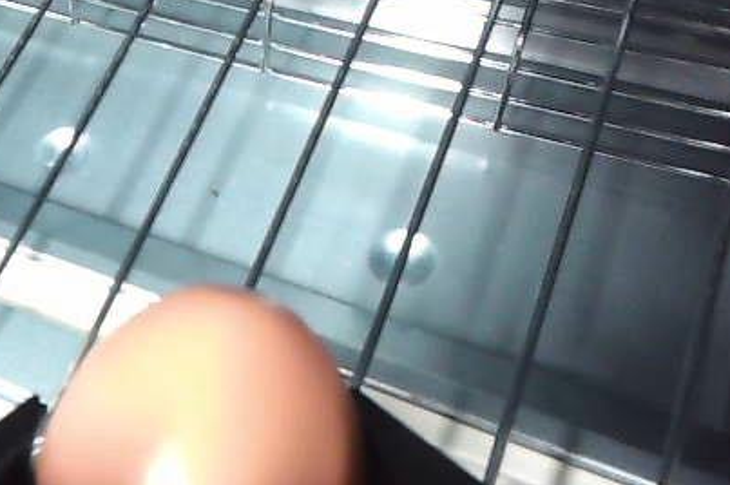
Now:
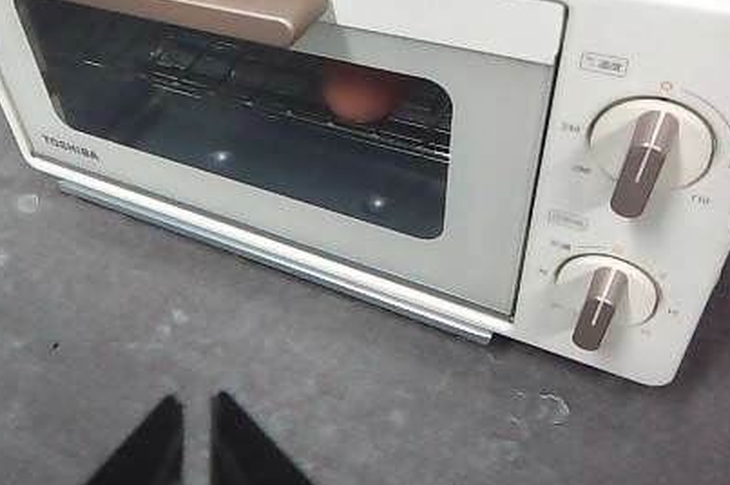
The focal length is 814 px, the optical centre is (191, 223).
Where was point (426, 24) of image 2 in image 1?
out of view
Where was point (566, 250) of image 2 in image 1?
out of view
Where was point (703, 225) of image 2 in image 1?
out of view
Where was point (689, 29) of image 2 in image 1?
out of view
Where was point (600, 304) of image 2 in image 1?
out of view
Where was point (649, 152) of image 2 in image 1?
out of view
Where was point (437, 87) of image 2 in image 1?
out of view
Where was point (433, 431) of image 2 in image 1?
out of view
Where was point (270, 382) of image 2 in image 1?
out of view
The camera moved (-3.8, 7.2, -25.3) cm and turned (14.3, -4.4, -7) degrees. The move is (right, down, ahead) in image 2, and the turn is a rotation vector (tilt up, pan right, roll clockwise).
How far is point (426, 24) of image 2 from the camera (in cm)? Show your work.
In image 1: out of view, so can't triangulate
Estimated depth ≈ 28.0 cm
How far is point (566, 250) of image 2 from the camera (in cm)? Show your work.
In image 1: out of view, so can't triangulate
Estimated depth ≈ 31.4 cm
